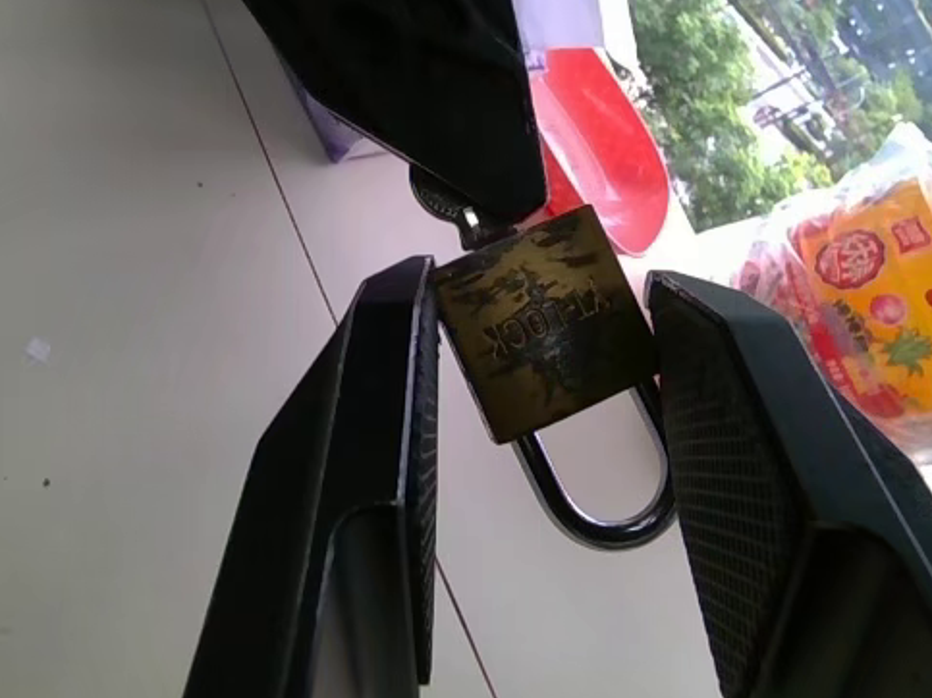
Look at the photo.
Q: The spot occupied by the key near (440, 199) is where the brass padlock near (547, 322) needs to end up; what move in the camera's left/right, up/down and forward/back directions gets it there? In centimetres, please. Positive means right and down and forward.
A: [-1.4, -1.6, 0.0]
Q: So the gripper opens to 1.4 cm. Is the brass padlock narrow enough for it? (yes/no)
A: No.
